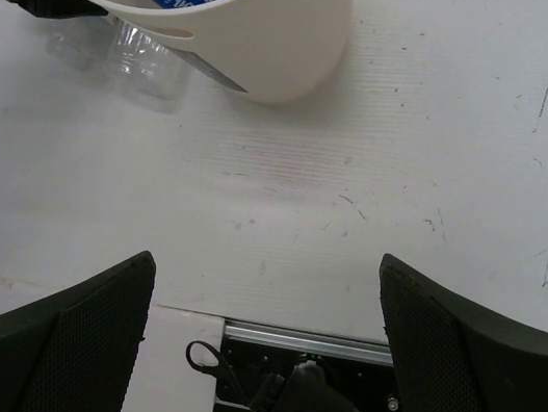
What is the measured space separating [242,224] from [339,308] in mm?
136

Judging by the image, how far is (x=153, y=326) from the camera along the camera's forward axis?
460mm

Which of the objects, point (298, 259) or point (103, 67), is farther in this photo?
point (103, 67)

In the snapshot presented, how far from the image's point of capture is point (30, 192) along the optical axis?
493mm

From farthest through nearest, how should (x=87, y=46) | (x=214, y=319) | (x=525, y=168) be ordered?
1. (x=87, y=46)
2. (x=214, y=319)
3. (x=525, y=168)

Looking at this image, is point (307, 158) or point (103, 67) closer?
point (307, 158)

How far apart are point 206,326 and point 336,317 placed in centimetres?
14.3

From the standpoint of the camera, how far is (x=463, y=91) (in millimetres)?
399

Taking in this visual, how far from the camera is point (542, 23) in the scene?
385mm

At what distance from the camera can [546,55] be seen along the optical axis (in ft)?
1.26

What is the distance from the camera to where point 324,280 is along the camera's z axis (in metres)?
0.43

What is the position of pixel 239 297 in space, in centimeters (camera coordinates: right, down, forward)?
(-3.7, 10.0, 44.4)

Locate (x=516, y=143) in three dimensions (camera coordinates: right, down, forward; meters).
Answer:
(0.236, -0.061, 0.389)

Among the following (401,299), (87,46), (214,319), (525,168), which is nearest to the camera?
(401,299)

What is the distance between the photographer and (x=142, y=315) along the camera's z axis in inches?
5.37

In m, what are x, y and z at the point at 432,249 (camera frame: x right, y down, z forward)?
(0.159, 0.044, 0.405)

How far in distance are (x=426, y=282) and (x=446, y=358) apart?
0.096 ft

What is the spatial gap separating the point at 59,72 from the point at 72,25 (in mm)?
56

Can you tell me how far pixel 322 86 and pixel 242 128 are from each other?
95mm

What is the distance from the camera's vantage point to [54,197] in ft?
1.60

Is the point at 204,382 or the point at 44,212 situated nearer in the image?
the point at 204,382

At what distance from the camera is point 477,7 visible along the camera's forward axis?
396 mm

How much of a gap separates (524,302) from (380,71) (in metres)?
0.27
